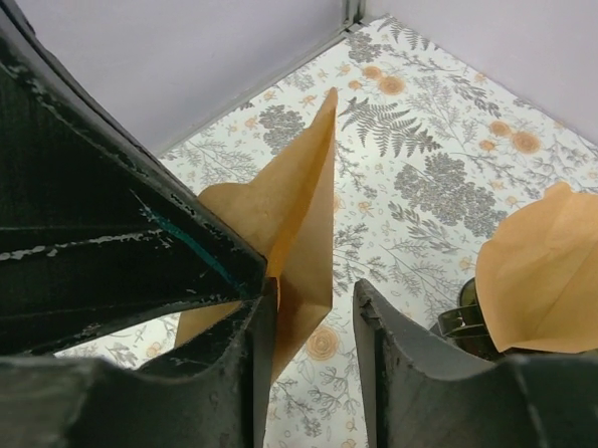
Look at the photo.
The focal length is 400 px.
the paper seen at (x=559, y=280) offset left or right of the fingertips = Right by 6.6in
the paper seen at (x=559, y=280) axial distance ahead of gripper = 2.6in
